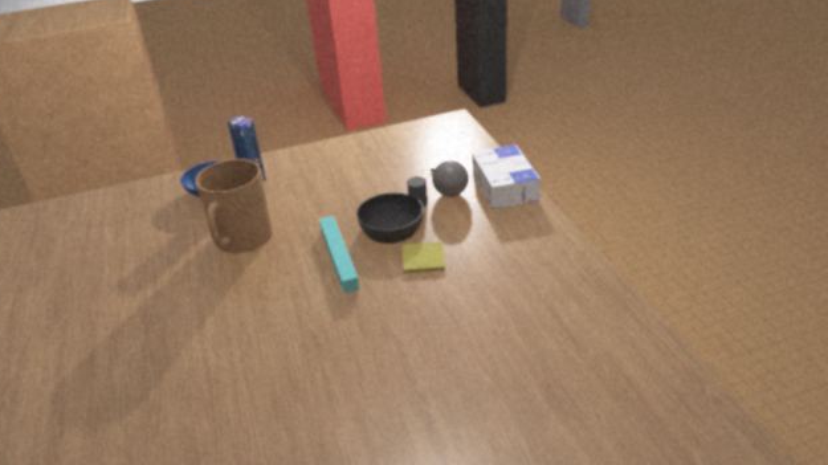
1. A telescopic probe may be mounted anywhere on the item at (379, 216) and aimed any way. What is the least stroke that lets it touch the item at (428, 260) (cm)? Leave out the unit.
1.1
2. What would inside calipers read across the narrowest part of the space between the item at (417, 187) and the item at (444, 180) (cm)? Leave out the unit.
1.2
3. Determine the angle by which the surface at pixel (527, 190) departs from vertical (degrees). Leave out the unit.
0
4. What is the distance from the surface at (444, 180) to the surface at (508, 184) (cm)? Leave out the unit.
9.3
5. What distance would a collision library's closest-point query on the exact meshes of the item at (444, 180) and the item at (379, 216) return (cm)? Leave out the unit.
4.4
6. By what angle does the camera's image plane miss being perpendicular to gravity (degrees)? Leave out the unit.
54
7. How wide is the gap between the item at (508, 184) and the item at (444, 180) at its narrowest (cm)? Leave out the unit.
1.9
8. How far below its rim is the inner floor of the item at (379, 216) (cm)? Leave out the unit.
2.7
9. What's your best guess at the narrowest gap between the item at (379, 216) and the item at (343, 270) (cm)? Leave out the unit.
3.0
